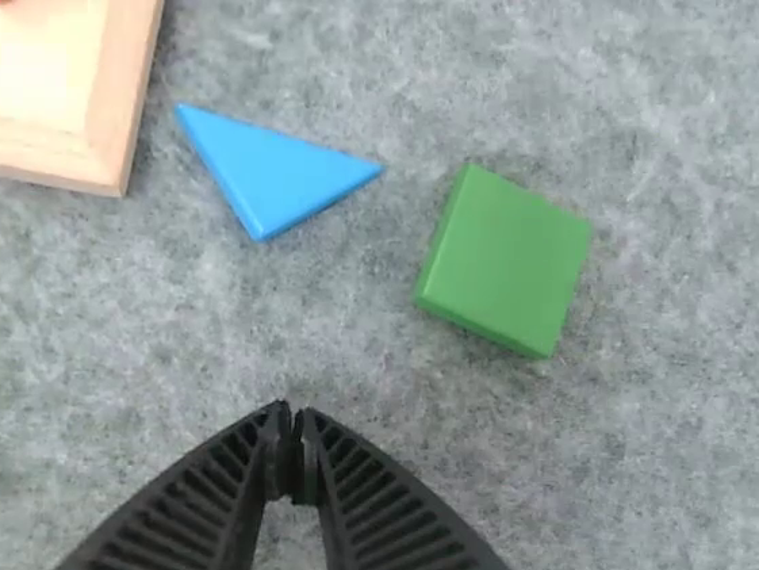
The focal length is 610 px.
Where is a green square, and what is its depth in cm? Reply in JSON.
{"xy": [508, 253], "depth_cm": 14.3}
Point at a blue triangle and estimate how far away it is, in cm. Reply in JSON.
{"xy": [276, 179], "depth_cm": 13.6}
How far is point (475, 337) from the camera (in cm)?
14.9
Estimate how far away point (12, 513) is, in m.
0.125
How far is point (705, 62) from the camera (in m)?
0.173
